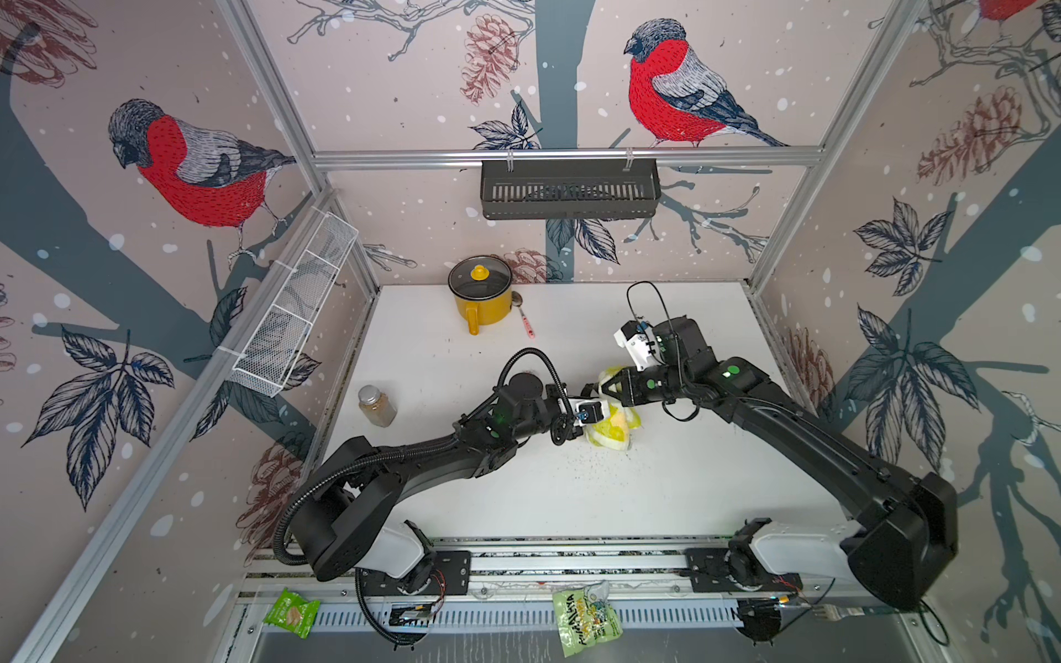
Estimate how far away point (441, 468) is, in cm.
52.9
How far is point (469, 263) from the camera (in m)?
1.13
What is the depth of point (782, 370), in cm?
105.7
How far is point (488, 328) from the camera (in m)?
1.11
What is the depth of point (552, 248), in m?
1.18
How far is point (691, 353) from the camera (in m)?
0.59
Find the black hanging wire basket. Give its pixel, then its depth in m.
(570, 191), 1.062 m
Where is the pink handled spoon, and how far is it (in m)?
(516, 299), 1.187 m
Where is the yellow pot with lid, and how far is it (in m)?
(481, 285), 1.104 m
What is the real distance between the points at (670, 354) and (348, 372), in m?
0.88
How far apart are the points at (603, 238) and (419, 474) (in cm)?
85.9
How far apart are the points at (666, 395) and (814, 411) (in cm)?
61.1
